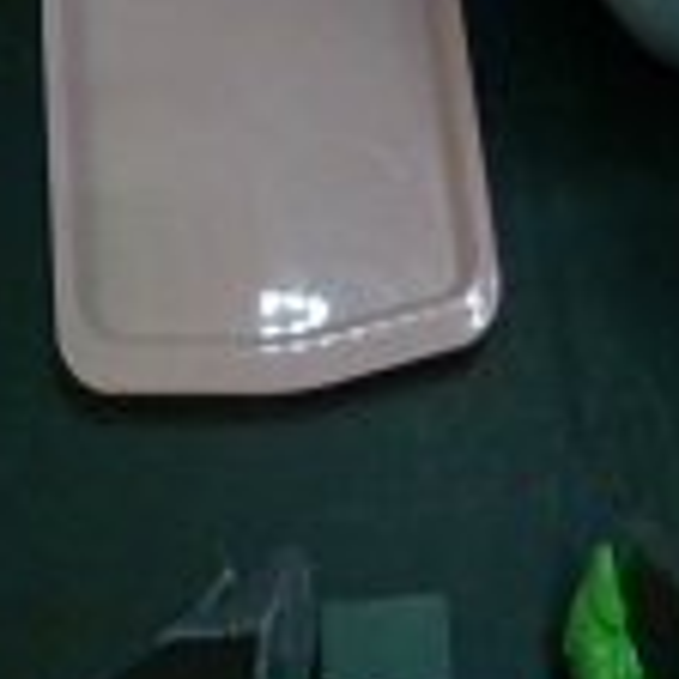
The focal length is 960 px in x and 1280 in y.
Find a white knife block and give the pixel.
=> The camera can't see the white knife block from here.
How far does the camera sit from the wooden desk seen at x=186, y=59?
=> I can't see the wooden desk here.
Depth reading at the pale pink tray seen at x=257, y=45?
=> 33.5 cm, roughly.
